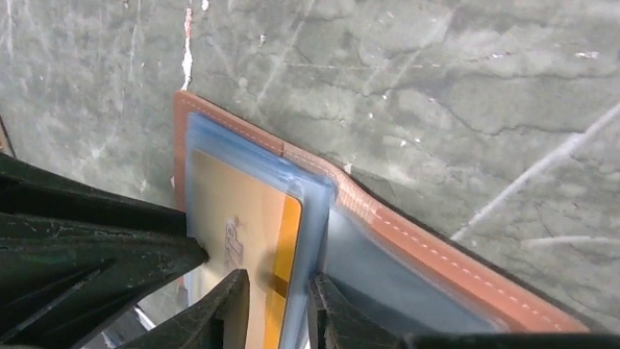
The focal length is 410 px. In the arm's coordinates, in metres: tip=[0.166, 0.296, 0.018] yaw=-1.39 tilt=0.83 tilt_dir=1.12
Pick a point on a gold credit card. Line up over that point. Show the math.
Gold credit card: pixel (246, 221)
Going straight down, the gripper lands at: (285, 275)
Offset right in the image ~ -0.018 m
Offset up in the image ~ 0.017 m
Image right, in the arm's axes = (cos(yaw), sin(yaw)) = (cos(-1.39), sin(-1.39)) = (0.180, -0.984)
Image up, in the arm's axes = (-sin(yaw), cos(yaw)) = (0.984, 0.180)
Move = offset right * image right + offset up * image up = -0.018 * (0.180, -0.984) + 0.017 * (0.984, 0.180) = (0.013, 0.021) m
Target = tip + move = (0.166, 0.296) + (0.013, 0.021) = (0.179, 0.317) m
Distance to move = sqrt(0.013**2 + 0.021**2) = 0.025 m
Lined up to begin with (within 0.02 m)? 0.025 >= 0.02, so no
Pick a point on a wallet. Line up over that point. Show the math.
Wallet: pixel (413, 281)
Going straight down, the gripper lands at: (285, 275)
Offset right in the image ~ 0.045 m
Offset up in the image ~ 0.012 m
Image right, in the arm's axes = (cos(yaw), sin(yaw)) = (cos(-1.39), sin(-1.39)) = (0.180, -0.984)
Image up, in the arm's axes = (-sin(yaw), cos(yaw)) = (0.984, 0.180)
Move = offset right * image right + offset up * image up = 0.045 * (0.180, -0.984) + 0.012 * (0.984, 0.180) = (0.020, -0.042) m
Target = tip + move = (0.166, 0.296) + (0.020, -0.042) = (0.186, 0.254) m
Distance to move = sqrt(0.020**2 + (-0.042)**2) = 0.047 m
Lined up to begin with (within 0.02 m)? 0.047 >= 0.02, so no
